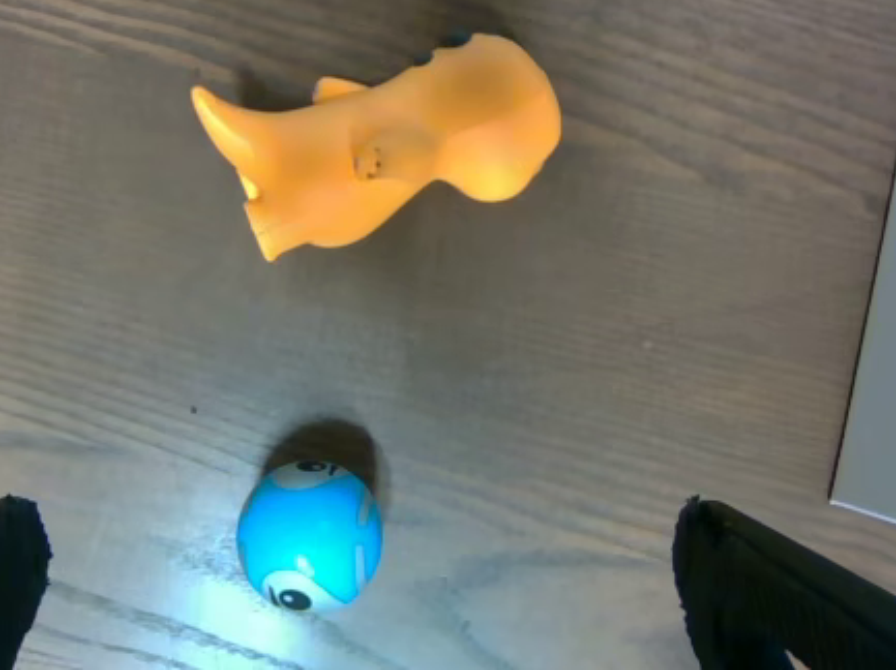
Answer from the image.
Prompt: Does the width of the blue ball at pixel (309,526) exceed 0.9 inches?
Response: Yes

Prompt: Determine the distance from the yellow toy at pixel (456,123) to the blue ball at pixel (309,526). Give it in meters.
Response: About 0.164 meters

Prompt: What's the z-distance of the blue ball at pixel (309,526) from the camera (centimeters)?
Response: About 25.2 centimeters

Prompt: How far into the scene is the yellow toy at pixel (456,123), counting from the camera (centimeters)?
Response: About 26.2 centimeters

